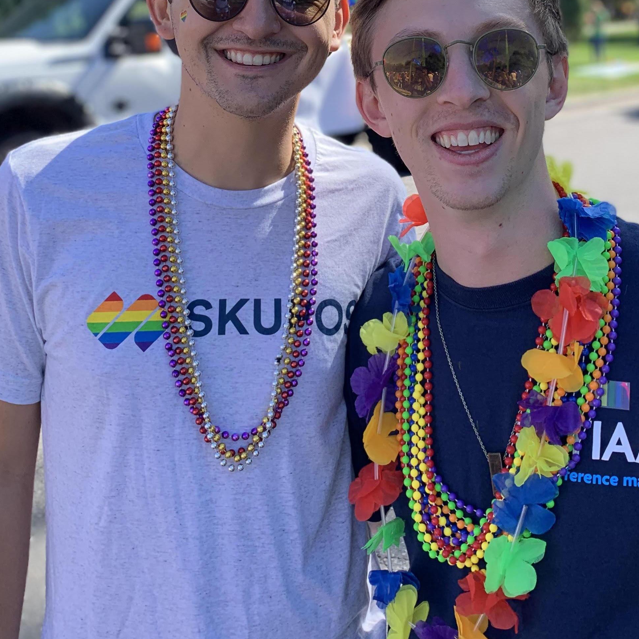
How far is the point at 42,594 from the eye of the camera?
3395mm

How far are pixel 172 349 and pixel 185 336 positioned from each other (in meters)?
0.03

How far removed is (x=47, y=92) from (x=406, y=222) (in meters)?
6.43

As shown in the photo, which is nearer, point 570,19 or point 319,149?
point 319,149

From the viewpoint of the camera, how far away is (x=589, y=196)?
1.70 metres

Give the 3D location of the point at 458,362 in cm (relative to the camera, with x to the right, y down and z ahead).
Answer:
(23, 7, 159)

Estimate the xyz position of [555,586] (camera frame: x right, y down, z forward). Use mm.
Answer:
(356, 401, 1477)

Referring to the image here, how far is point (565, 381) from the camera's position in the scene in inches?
57.4

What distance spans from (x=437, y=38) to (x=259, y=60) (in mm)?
344

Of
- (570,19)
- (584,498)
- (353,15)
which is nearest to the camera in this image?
(584,498)

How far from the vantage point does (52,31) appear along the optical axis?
8502 millimetres

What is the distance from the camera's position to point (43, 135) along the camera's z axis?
7782 millimetres

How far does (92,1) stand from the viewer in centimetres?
862

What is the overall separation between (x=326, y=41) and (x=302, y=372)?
0.63 m

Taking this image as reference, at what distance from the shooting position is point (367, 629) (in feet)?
5.88

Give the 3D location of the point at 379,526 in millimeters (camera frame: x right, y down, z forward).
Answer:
(107, 363, 1738)

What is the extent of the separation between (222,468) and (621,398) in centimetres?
64

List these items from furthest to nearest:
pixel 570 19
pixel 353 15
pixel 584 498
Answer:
pixel 570 19, pixel 353 15, pixel 584 498

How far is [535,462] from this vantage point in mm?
1458

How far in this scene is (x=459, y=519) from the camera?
1599mm

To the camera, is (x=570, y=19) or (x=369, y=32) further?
(x=570, y=19)

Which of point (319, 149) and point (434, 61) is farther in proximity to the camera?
point (319, 149)

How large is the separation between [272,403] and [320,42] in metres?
0.68
